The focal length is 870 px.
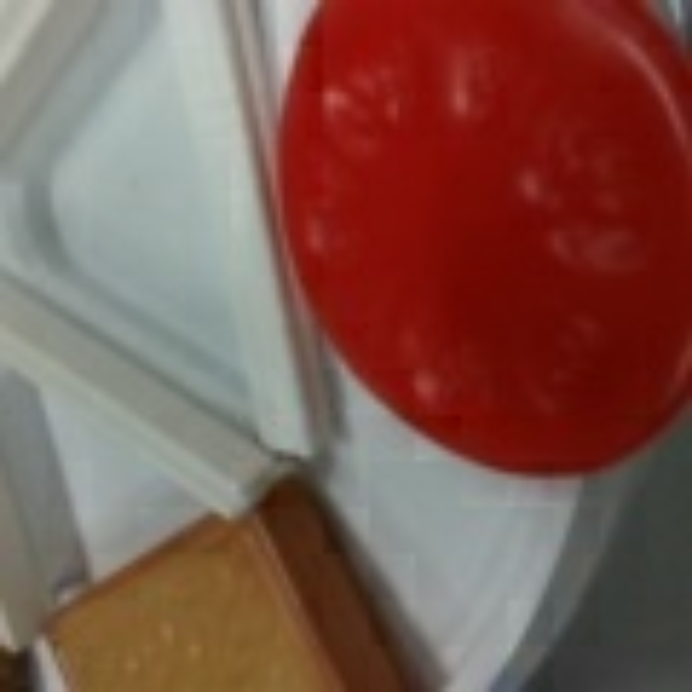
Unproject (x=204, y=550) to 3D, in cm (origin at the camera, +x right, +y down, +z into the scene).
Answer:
(-3.0, 3.1, 15.5)

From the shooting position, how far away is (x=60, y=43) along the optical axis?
133mm

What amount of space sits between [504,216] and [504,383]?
0.83 inches

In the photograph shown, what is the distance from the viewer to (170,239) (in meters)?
0.152

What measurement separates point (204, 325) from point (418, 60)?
0.067 metres

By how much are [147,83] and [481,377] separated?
0.076 m

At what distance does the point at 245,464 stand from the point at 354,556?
0.028m

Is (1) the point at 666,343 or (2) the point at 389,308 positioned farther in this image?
(2) the point at 389,308

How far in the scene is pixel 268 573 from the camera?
14.6 centimetres

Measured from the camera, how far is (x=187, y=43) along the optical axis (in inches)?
4.90

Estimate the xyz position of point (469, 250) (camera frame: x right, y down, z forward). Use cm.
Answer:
(1.2, -1.5, 10.7)

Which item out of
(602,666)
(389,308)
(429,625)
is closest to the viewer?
(389,308)

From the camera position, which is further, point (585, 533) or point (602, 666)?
point (602, 666)

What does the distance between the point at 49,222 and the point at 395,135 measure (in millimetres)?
83

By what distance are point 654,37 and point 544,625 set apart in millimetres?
83

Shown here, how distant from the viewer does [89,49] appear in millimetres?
138

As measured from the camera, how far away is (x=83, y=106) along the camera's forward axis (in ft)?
0.491

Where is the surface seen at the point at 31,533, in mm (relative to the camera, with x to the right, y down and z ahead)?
(-75, 35, 192)

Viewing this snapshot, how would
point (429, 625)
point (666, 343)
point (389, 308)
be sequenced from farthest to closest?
point (429, 625) > point (389, 308) > point (666, 343)

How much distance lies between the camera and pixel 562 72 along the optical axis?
92 mm

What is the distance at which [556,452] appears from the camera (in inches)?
4.28

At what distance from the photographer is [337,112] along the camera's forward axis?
115 mm

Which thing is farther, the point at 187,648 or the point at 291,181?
the point at 187,648
